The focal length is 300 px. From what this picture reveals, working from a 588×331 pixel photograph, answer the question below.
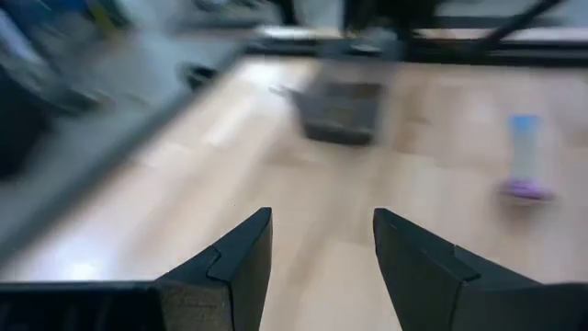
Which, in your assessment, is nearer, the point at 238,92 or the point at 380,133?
the point at 380,133

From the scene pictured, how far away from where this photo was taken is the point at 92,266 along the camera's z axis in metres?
0.343

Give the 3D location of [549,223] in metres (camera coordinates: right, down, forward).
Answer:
(0.258, 0.057, 0.300)

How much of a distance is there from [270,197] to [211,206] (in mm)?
78

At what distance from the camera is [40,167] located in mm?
2031

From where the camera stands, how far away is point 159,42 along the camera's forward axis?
3.613m

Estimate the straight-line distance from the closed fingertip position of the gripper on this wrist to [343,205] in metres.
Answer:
0.253

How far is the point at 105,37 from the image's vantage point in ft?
13.100

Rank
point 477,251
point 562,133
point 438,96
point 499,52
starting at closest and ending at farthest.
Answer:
point 477,251 < point 562,133 < point 438,96 < point 499,52

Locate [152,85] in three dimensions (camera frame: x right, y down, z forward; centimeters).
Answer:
(-135.0, -76.8, 276.3)

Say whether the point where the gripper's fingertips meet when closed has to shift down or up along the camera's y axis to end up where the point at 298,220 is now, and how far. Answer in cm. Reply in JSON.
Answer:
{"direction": "down", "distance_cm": 4.2}

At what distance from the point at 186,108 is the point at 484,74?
1.822 feet

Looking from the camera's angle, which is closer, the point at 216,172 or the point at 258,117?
the point at 216,172

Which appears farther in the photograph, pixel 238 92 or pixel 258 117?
pixel 238 92

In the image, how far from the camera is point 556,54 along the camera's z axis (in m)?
0.505

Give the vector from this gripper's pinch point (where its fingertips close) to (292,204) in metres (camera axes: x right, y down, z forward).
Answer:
(-0.015, 0.026, 0.260)

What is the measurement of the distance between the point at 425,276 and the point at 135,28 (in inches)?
203.60

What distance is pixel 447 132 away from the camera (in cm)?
42.5

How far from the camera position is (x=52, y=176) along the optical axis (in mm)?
1932

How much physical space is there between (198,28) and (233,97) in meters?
3.841

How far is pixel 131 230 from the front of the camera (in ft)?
1.231

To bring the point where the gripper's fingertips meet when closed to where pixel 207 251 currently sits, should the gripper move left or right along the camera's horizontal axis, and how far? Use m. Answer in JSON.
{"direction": "left", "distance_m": 0.031}

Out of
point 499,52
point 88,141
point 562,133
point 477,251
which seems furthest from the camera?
point 88,141

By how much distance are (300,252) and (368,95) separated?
1.023 feet

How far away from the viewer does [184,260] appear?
0.332 meters

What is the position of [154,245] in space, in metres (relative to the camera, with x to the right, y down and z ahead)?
(-0.169, 0.092, 0.353)

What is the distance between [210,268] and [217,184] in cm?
36.4
